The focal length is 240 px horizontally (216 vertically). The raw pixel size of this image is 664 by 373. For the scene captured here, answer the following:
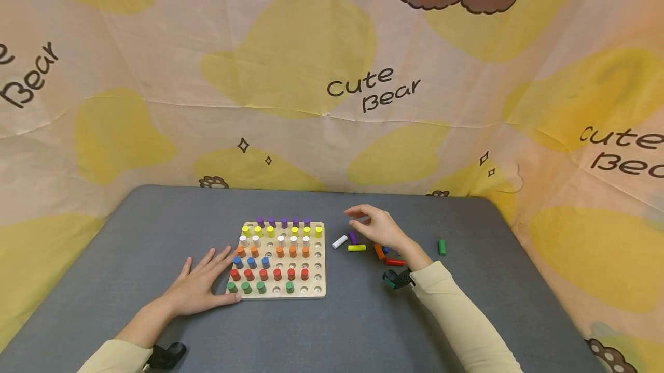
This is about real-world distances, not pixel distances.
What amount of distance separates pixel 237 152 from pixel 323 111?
0.24m

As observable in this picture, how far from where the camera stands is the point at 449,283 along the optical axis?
398 millimetres

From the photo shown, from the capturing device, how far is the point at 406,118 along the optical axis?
1.712 feet

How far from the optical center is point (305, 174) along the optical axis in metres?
0.64

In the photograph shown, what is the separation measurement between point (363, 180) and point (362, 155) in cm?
9.2

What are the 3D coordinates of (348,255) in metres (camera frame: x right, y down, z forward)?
(0.028, 0.177, 0.560)

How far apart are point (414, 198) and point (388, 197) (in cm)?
7.9

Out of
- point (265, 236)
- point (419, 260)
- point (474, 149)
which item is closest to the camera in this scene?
point (419, 260)

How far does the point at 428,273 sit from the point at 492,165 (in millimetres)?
458

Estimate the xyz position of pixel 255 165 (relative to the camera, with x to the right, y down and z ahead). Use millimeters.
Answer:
(-201, -57, 616)

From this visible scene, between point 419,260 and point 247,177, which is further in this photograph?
point 247,177

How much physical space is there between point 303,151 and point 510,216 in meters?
0.60

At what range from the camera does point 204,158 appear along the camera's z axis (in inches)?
23.33

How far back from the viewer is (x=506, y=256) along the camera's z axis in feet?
1.97

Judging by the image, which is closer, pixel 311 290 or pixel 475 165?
pixel 311 290

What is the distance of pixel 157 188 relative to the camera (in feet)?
2.18

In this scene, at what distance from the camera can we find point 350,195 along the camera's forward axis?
715mm

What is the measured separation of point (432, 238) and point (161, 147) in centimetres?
69.1

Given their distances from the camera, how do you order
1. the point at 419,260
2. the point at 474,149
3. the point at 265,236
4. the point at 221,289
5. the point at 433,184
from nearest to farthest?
the point at 419,260 → the point at 221,289 → the point at 265,236 → the point at 474,149 → the point at 433,184

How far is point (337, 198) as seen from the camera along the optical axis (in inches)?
27.57

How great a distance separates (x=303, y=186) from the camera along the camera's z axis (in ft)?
2.21

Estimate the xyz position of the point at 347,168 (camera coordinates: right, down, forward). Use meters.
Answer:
(0.030, -0.049, 0.615)

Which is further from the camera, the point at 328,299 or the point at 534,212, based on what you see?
the point at 534,212
